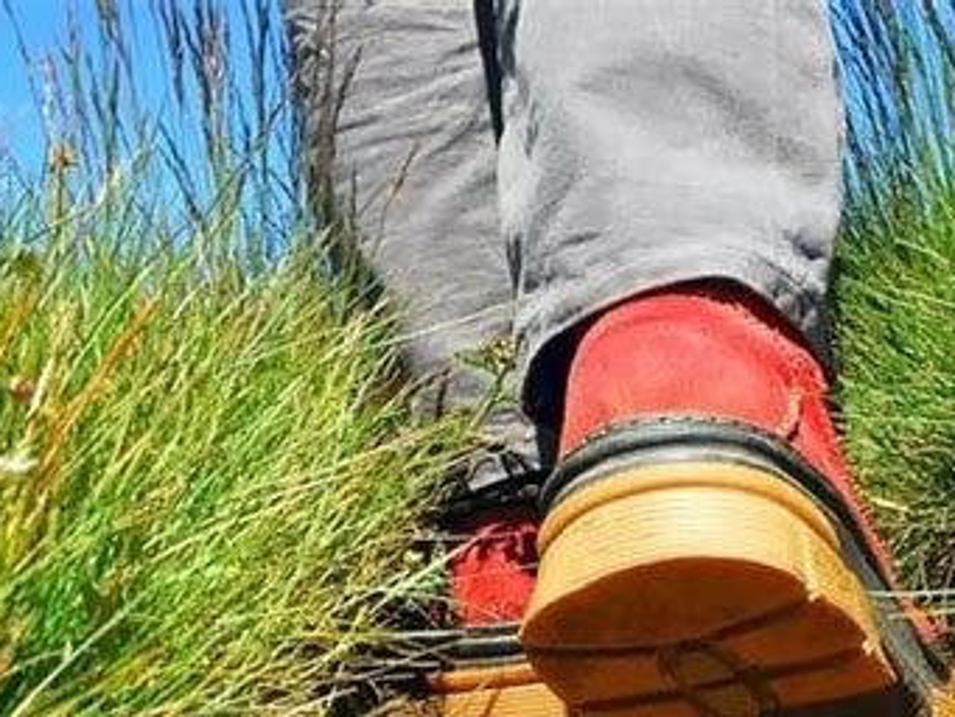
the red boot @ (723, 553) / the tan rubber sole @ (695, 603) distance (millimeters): 17
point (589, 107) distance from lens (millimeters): 998
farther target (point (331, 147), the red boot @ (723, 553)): point (331, 147)
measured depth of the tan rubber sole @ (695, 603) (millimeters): 883
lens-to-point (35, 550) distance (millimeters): 854
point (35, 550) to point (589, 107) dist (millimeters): 233
